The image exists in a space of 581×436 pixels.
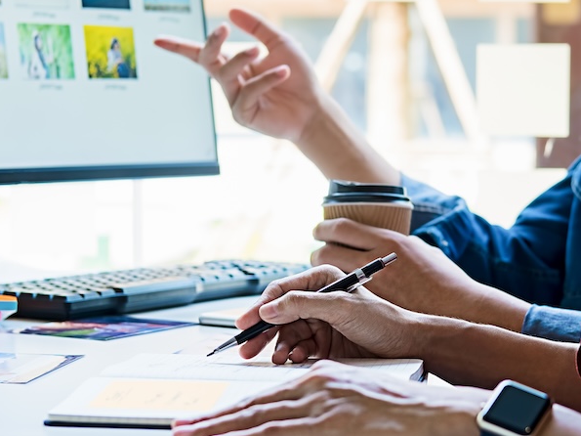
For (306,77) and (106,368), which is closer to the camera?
(106,368)

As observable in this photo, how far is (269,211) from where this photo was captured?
3346 mm

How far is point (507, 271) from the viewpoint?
1.60m

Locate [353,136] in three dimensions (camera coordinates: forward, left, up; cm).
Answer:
(171, -10, 13)

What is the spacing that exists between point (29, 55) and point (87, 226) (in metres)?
1.47

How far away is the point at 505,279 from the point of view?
5.25 feet

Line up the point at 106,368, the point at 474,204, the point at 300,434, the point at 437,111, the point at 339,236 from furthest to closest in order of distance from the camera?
the point at 437,111
the point at 474,204
the point at 339,236
the point at 106,368
the point at 300,434

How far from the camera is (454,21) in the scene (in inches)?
123

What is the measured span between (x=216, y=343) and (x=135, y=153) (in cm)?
53

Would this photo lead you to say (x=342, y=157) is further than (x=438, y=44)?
No

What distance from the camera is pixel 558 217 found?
162cm

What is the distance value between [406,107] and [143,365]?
2201 millimetres

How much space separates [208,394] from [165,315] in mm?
484

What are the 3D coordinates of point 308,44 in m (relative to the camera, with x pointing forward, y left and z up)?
(3.38, -0.06, 0.54)

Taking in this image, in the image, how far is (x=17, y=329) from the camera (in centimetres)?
129

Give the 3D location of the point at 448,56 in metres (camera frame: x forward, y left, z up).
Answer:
(2.98, -0.44, 0.45)

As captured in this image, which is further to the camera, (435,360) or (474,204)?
(474,204)

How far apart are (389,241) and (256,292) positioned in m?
0.32

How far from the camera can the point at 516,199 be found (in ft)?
8.43

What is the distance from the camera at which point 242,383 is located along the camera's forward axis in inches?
37.7

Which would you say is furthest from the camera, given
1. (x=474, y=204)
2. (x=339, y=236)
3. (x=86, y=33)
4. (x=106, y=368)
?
(x=474, y=204)

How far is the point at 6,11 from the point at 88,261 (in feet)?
5.23

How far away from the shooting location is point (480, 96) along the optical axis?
2.47 m
